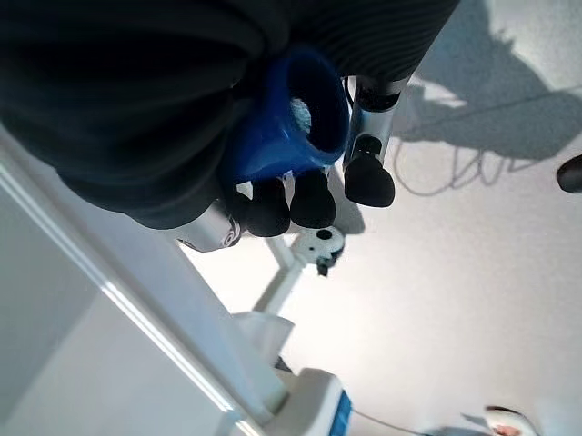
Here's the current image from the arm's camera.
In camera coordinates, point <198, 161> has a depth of 7 centimetres.
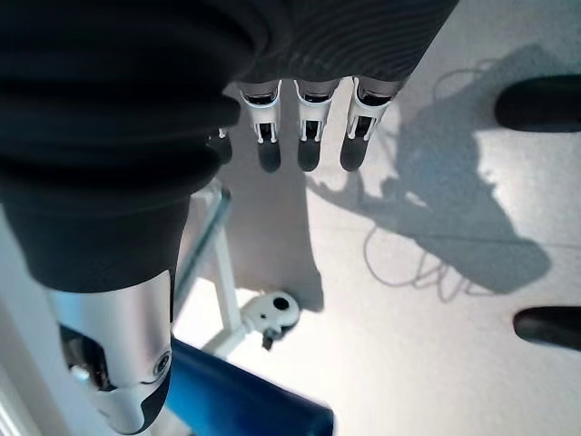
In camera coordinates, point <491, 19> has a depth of 38 centimetres.
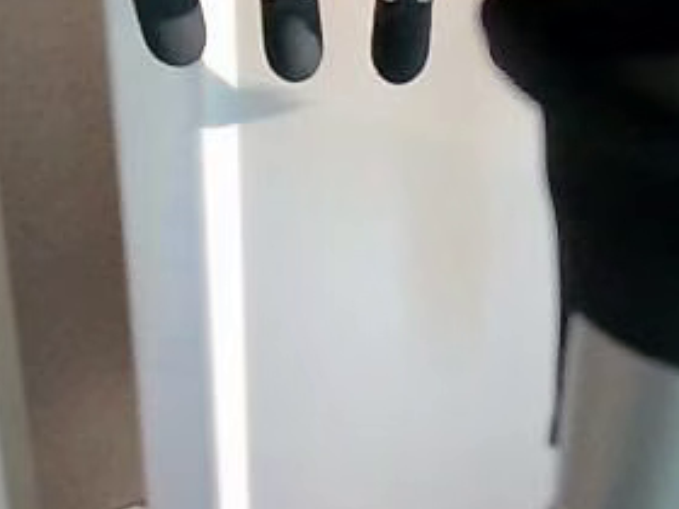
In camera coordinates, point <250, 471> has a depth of 24 centimetres.
